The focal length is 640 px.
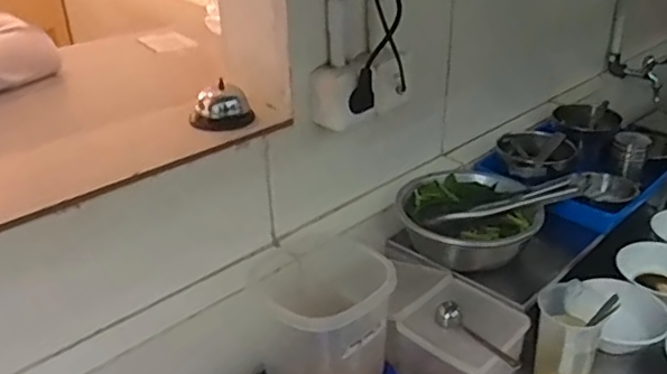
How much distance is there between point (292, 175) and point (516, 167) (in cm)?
39.8

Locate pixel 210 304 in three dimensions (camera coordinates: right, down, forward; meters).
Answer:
(-0.153, 0.147, 0.812)

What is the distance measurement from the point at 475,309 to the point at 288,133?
14.13 inches

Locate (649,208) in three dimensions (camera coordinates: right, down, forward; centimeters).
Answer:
(63.5, 4.3, 122.5)

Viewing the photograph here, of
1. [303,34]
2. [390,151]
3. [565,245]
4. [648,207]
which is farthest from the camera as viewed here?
[648,207]

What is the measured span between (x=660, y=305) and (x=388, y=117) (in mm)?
485

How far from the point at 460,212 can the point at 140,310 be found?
45.6 centimetres

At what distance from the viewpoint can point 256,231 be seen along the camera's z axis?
33.67 inches

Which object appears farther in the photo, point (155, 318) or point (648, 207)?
point (648, 207)

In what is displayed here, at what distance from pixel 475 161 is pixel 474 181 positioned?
98 mm

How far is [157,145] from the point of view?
0.783 metres

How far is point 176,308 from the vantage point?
792 mm

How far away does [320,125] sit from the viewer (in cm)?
87.5

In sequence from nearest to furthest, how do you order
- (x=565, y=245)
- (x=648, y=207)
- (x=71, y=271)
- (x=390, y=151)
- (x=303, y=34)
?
(x=71, y=271) → (x=303, y=34) → (x=390, y=151) → (x=565, y=245) → (x=648, y=207)

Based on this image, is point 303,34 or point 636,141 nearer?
point 303,34

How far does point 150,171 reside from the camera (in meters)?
0.745

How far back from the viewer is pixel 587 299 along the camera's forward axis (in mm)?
816

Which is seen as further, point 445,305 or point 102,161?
point 445,305

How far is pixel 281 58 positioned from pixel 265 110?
87 mm

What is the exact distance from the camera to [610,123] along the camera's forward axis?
1162 millimetres

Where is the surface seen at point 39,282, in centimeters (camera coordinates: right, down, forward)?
(-31.0, 10.2, 70.6)

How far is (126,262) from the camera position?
759 mm

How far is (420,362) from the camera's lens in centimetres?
81.1
